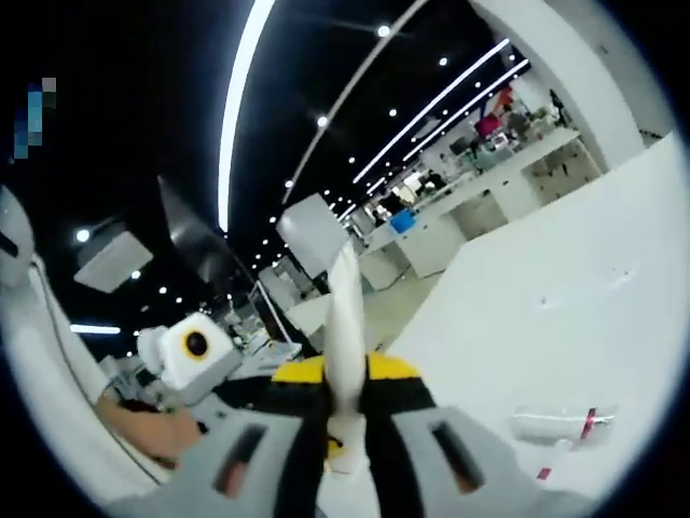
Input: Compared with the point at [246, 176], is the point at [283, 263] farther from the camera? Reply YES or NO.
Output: YES
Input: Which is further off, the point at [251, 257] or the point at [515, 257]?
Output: The point at [251, 257]
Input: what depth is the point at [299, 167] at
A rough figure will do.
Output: 3.6 m
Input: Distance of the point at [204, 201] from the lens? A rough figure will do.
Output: 2.6 m
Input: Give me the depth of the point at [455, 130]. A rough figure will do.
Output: 4.6 m
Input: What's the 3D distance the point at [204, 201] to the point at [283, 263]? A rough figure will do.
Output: 2.8 m
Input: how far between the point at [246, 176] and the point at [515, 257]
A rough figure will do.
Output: 3.3 m
